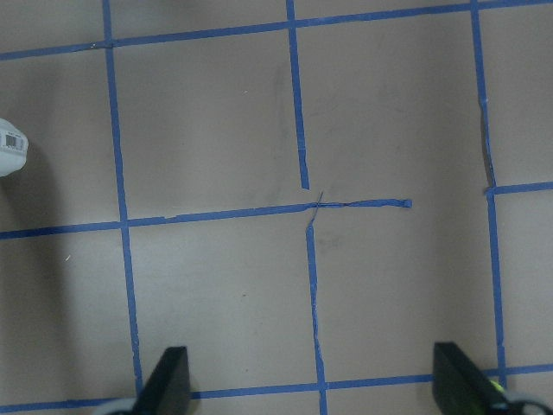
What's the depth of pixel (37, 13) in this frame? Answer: 53.1 cm
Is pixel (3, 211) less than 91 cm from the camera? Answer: yes
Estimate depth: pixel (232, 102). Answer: 52.8 cm
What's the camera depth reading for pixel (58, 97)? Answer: 53.3 cm
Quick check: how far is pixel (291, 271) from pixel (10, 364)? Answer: 40.6 cm
